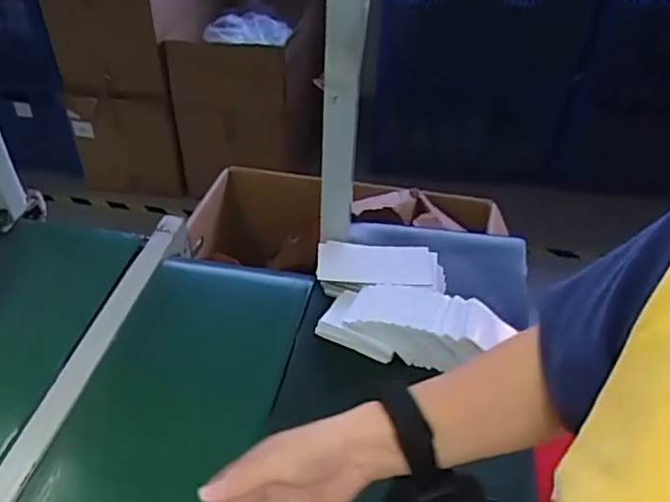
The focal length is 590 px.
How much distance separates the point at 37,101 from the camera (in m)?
1.847

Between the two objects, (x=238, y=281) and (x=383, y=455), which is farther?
(x=238, y=281)

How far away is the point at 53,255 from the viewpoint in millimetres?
932

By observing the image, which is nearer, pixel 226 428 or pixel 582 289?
pixel 582 289

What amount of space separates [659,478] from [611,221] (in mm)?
2016

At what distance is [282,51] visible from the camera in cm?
187.6

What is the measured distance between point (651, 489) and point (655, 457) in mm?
12

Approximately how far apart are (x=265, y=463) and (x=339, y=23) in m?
0.542

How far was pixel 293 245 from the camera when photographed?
4.661 feet

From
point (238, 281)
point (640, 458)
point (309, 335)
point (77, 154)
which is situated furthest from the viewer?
point (77, 154)

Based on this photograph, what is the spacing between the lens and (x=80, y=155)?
200.0 cm

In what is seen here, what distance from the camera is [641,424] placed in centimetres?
24.7

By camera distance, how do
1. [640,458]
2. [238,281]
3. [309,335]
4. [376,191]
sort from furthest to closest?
[376,191]
[238,281]
[309,335]
[640,458]

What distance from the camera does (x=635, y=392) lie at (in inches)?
10.08

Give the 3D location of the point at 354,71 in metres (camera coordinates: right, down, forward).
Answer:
(0.015, -0.203, 0.722)

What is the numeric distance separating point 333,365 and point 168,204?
149.4cm

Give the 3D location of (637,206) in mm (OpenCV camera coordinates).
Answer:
(940, -124, 2087)

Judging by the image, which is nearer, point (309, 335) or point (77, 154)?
point (309, 335)

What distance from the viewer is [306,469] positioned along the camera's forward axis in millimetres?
402

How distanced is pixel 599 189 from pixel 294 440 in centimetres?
189.4

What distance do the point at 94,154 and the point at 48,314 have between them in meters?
1.220

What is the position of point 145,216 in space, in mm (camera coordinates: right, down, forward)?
(-678, -117, 2045)

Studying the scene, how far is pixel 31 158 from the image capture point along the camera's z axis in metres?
1.927
